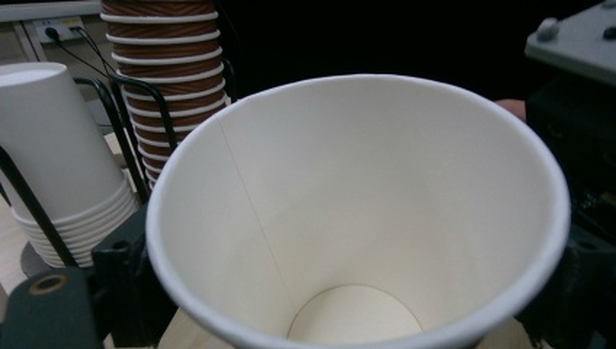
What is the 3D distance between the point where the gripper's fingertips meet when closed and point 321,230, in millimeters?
24

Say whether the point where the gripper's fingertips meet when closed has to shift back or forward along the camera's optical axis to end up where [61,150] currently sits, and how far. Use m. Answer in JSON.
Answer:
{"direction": "forward", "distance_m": 0.084}

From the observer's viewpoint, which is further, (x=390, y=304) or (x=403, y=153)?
(x=390, y=304)

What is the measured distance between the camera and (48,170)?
0.196 meters

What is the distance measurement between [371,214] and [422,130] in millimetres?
37

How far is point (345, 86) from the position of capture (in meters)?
0.105

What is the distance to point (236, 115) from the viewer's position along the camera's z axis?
9.9cm

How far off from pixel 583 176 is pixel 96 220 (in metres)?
0.272

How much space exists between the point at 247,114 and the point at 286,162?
0.072ft

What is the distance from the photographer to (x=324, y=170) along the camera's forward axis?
116 mm

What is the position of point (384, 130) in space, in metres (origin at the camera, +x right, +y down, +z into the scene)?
(0.026, -0.015, 0.107)

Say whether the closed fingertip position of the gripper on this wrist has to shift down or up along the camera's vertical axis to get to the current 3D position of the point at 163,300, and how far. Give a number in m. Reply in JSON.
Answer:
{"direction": "down", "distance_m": 0.022}

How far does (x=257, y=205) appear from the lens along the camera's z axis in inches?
4.34

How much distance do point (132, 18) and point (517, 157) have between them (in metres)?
0.250

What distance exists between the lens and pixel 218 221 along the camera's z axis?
0.307 ft

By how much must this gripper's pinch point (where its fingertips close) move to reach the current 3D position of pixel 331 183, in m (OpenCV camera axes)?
(-0.001, -0.004, 0.005)

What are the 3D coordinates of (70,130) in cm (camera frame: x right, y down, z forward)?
(-15.2, -2.9, 20.0)

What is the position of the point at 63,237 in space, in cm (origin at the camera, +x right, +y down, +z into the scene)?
(-16.7, 4.3, 21.4)

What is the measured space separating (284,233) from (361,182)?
3.6 cm

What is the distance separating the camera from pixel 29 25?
117.8 centimetres

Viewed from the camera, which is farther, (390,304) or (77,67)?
(77,67)

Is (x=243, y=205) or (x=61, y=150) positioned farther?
(x=61, y=150)

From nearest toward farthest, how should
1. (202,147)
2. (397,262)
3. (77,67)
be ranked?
(202,147) < (397,262) < (77,67)

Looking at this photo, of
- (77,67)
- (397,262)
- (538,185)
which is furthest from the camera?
(77,67)

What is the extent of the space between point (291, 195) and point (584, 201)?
0.099m

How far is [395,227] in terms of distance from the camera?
0.382 ft

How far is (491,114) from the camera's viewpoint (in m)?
0.080
